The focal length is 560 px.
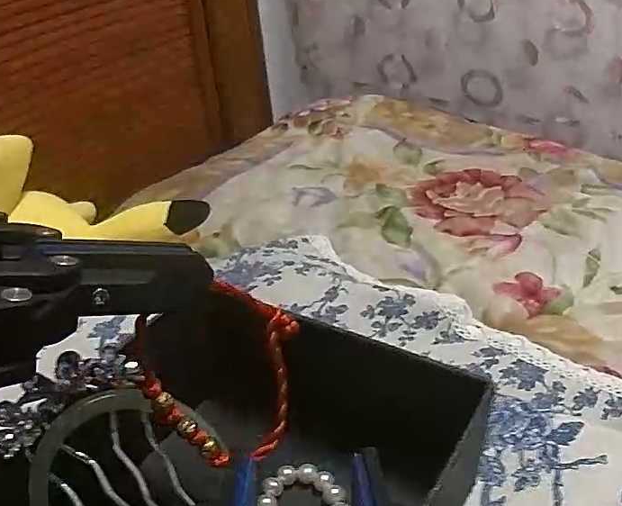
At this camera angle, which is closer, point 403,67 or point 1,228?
point 1,228

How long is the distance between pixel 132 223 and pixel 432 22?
1.560 metres

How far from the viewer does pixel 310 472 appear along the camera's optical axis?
19.9 centimetres

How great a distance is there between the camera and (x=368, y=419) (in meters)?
0.192

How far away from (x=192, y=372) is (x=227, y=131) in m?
1.224

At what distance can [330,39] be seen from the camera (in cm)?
209.6

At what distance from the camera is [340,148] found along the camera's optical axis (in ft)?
3.878

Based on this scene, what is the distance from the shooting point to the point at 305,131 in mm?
1262

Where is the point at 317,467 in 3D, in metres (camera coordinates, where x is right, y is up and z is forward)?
(0.003, -0.083, 0.204)

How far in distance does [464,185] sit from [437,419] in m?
0.937

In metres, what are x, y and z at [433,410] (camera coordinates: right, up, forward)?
(0.040, -0.051, 0.174)

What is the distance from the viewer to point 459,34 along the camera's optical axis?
1826 millimetres

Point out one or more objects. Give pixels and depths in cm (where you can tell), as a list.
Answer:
- wavy-toothed comb [148,489]
- bracelet [275,371]
- green bangle [55,488]
- black open box [397,407]: 18.2 cm

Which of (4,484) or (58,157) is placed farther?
(58,157)

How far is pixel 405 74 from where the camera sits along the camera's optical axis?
201.0cm

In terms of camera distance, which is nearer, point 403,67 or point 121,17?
point 121,17

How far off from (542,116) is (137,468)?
194.3cm

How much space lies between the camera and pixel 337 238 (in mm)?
904
